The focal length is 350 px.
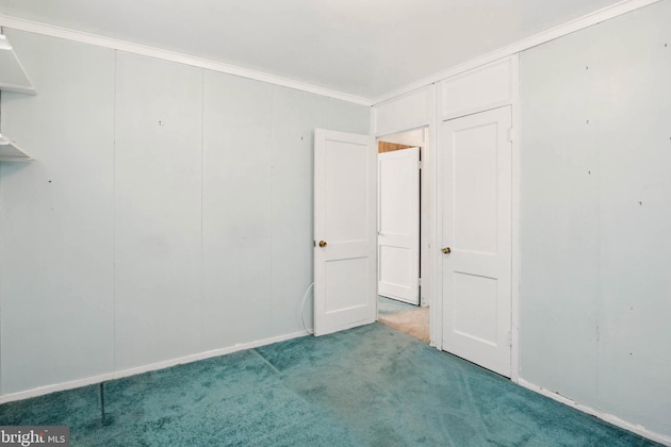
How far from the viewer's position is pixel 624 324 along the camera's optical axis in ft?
6.89

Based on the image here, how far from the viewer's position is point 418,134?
486 cm

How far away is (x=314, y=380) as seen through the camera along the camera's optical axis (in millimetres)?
2639

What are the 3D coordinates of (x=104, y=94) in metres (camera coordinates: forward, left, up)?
(2.61, 1.73, 0.97)

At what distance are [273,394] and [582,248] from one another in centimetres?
231

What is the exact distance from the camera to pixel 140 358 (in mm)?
2760

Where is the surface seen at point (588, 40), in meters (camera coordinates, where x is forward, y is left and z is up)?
(2.25, -1.64, 1.19)

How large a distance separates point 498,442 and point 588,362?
2.80ft

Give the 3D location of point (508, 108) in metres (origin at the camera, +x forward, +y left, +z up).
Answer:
(2.67, -1.33, 0.89)

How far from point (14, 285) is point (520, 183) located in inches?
144

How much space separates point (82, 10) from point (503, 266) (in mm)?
3440

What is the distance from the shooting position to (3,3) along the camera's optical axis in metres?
2.16

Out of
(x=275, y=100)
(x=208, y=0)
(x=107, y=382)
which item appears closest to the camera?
(x=208, y=0)

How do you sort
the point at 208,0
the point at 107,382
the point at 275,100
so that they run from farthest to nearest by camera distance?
1. the point at 275,100
2. the point at 107,382
3. the point at 208,0

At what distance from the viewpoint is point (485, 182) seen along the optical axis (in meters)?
2.84

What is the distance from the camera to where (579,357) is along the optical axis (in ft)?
7.53

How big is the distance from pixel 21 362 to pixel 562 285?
3.74 metres

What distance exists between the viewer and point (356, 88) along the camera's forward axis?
364 cm

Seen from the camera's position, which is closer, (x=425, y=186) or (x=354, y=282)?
(x=354, y=282)

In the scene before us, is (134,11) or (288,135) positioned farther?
(288,135)

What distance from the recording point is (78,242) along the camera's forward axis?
8.34 ft

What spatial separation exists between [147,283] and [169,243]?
36 cm

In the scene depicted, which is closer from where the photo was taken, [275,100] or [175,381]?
[175,381]
